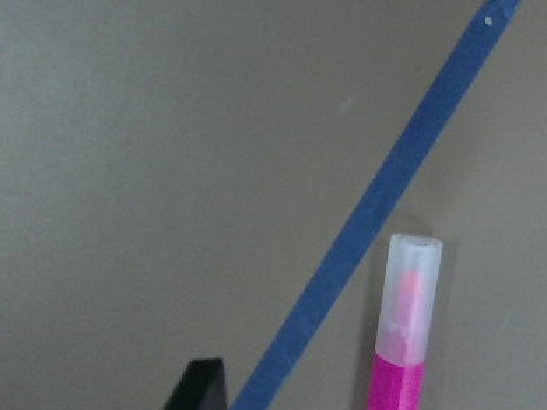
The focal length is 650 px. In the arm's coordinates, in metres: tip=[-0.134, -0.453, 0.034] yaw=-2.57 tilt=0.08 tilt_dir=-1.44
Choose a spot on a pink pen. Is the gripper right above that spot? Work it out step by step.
Pink pen: at (413, 258)
Going straight down, the gripper lands at: (408, 331)
Offset right in the image: about 0.002 m
Offset up in the image: about 0.022 m
Image right, in the arm's axes = (cos(yaw), sin(yaw)) = (cos(-2.57), sin(-2.57)) = (-0.841, -0.541)
Image up, in the arm's axes = (-sin(yaw), cos(yaw)) = (0.541, -0.841)
Move = offset right * image right + offset up * image up = 0.002 * (-0.841, -0.541) + 0.022 * (0.541, -0.841) = (0.010, -0.020) m
Goal = tip + move = (-0.134, -0.453) + (0.010, -0.020) = (-0.124, -0.473) m
Distance to move = sqrt(0.010^2 + (-0.020)^2) = 0.022 m
Lined up (within 0.02 m)? 0.022 >= 0.02, so no
